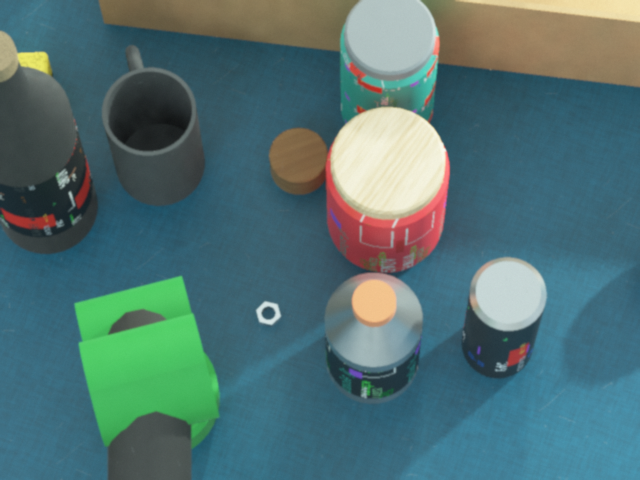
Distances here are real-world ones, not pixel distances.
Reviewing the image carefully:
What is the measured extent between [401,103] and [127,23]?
252 millimetres

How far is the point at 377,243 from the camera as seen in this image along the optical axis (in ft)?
5.648

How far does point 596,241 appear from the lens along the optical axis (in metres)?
1.797

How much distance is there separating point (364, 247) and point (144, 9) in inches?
10.25

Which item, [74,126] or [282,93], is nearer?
[74,126]

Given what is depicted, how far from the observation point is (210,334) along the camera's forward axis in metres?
1.777

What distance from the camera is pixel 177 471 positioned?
147.9 centimetres

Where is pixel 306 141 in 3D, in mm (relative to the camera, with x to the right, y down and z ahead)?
(-10, -74, 1795)

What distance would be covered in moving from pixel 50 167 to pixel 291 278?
23.5 centimetres

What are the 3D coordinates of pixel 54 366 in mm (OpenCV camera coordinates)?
(-197, 94, 1771)

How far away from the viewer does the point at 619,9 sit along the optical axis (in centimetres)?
185.4

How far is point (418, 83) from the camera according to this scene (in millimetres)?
1708

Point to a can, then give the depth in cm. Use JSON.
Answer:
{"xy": [503, 317], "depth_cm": 163.9}

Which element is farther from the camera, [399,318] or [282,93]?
[282,93]

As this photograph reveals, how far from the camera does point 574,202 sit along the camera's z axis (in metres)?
1.807

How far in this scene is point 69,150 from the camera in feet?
5.424

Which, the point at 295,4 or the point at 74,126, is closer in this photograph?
the point at 74,126

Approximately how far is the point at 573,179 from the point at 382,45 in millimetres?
215
